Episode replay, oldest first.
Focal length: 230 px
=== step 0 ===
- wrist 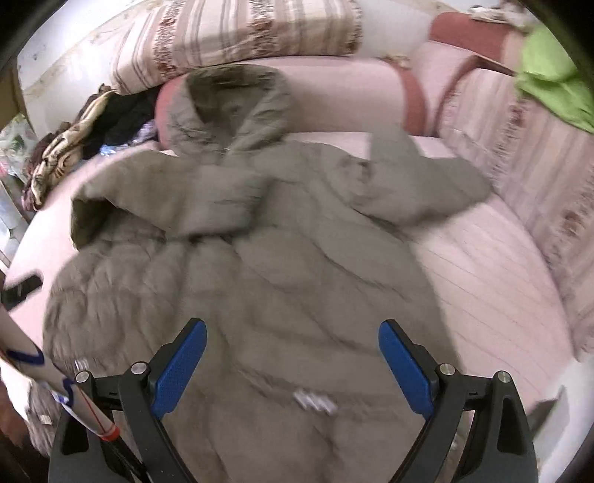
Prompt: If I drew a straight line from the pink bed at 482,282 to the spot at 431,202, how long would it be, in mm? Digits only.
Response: 141

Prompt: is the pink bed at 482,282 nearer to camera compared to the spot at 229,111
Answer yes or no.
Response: Yes.

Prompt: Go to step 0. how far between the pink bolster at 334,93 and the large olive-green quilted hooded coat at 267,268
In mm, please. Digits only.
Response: 519

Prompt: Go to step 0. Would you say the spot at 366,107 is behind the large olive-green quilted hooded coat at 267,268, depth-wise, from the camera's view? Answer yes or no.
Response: Yes.

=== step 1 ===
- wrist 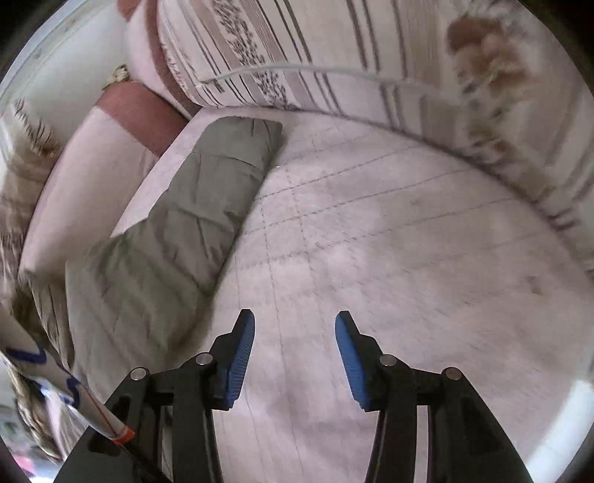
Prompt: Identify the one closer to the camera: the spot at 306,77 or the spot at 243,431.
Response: spot at 243,431

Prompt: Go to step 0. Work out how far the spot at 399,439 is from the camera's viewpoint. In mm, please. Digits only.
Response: 118

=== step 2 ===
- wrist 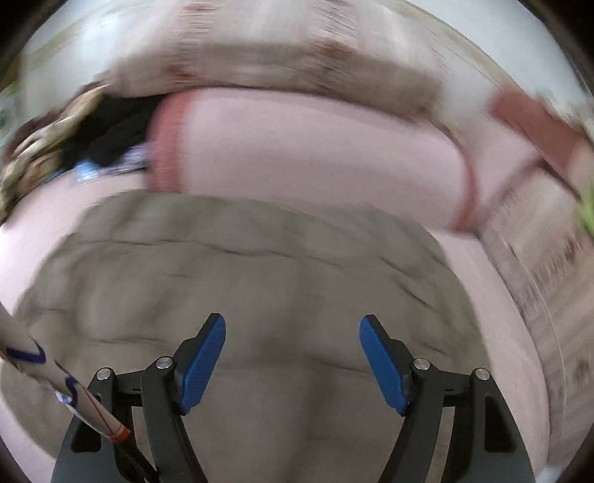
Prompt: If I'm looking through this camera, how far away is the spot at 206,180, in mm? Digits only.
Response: 386

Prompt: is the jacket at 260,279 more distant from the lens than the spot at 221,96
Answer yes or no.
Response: No.

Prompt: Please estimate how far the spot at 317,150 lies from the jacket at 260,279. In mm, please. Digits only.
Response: 306

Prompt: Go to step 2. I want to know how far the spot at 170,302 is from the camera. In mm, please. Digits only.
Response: 140

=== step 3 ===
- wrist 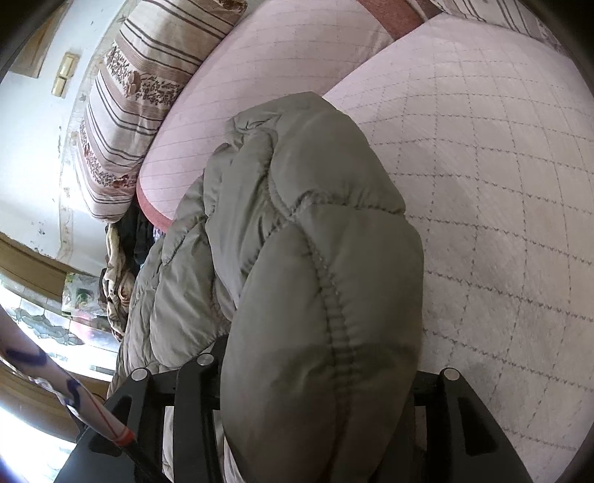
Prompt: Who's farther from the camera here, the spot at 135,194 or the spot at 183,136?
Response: spot at 135,194

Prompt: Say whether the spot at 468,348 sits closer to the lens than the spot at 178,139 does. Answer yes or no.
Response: Yes.

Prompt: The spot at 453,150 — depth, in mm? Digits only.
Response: 135

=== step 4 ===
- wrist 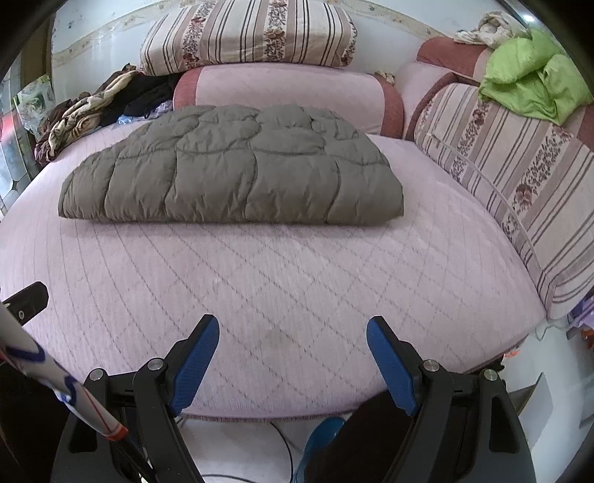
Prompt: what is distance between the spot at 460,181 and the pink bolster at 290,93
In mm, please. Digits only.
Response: 587

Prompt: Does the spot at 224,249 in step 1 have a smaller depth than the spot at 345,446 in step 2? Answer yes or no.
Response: No.

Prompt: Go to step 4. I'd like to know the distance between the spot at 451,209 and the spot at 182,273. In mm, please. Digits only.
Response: 500

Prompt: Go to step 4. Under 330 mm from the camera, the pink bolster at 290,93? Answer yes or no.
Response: No.

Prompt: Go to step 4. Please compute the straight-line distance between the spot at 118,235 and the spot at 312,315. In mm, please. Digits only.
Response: 282

